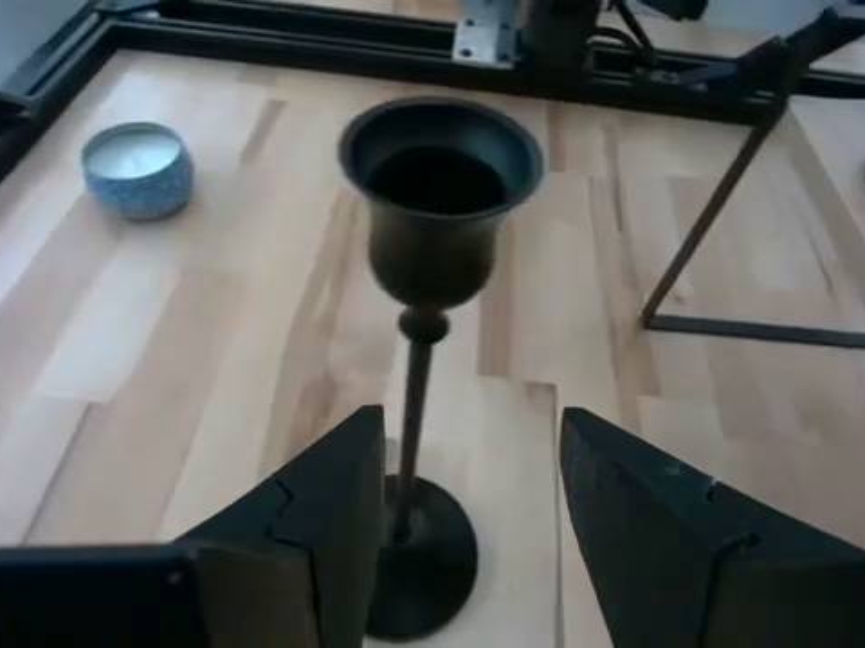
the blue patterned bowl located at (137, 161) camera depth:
34.7 cm
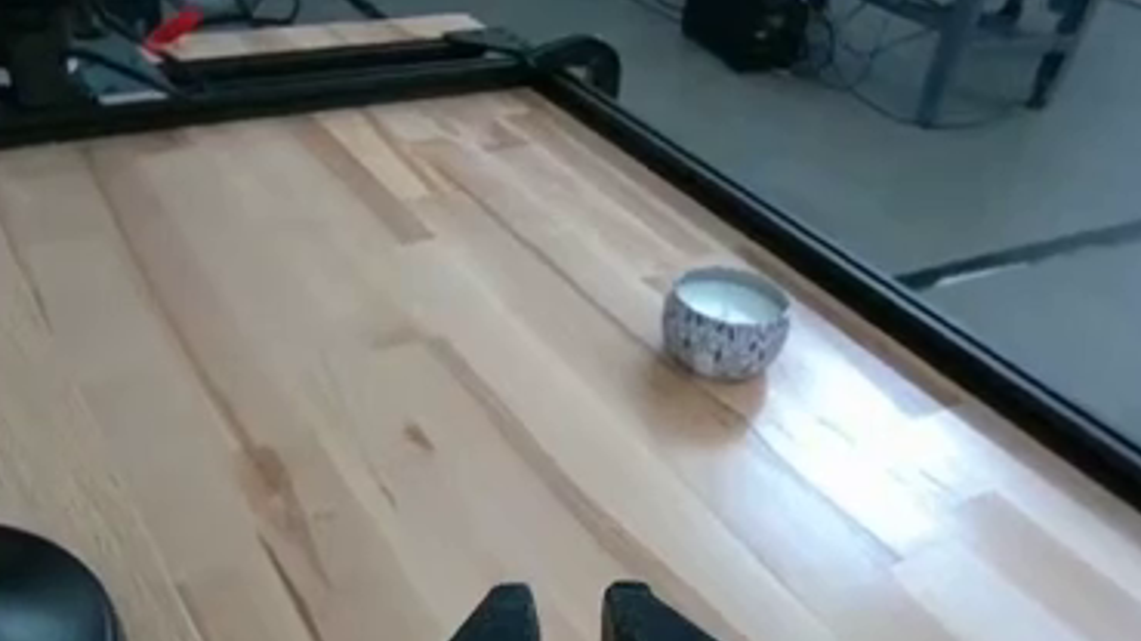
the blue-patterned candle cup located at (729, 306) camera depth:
49.5 cm
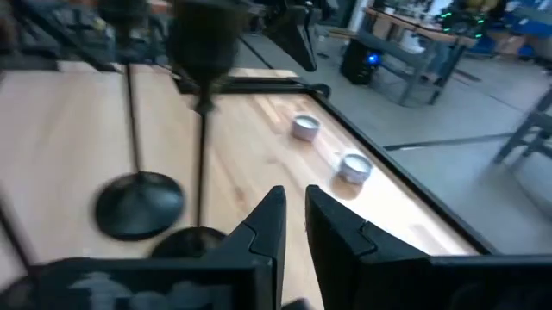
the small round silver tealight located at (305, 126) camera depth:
63.0 cm
